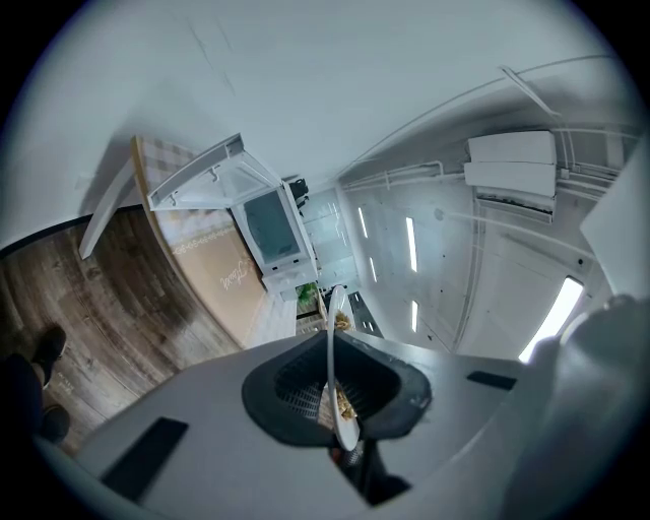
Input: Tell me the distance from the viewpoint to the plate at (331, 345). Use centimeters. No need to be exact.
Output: 10 cm.
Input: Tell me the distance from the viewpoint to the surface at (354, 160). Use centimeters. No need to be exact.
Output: 242 cm.
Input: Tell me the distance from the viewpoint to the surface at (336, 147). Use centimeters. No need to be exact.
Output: 142 cm.
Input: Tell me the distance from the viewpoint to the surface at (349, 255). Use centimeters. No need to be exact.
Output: 599 cm.
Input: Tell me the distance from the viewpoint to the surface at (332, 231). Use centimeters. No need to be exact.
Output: 563 cm.
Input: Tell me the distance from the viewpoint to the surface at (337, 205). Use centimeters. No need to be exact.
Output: 530 cm.
